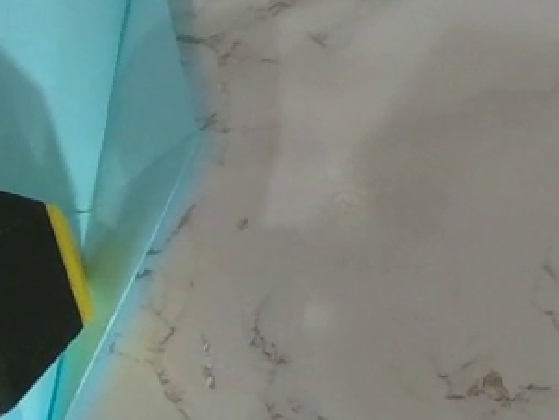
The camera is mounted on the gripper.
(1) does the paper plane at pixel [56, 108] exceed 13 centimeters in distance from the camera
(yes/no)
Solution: Yes.
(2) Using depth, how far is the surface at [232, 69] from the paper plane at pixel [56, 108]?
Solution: About 6.0 centimeters.
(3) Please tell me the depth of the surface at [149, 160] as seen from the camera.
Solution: About 23.0 centimeters.
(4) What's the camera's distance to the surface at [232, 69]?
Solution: About 22.4 centimeters.
